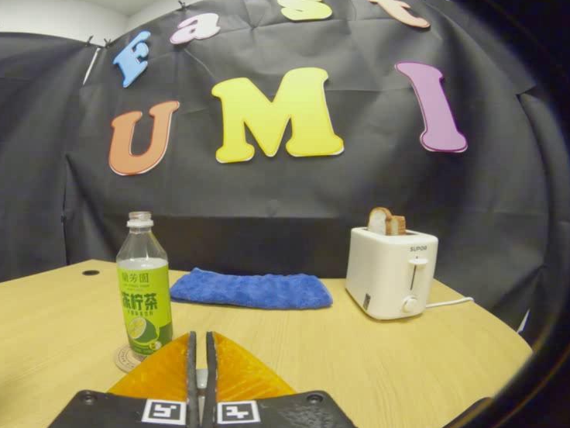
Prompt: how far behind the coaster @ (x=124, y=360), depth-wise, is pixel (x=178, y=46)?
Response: 519 mm

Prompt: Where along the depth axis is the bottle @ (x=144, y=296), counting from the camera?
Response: 204 mm

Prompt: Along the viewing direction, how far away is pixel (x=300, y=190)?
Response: 622 mm

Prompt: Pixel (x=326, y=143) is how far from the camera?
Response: 608 mm

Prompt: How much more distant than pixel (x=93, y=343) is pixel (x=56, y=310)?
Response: 54 mm

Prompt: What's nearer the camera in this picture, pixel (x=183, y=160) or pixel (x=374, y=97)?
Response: pixel (x=374, y=97)

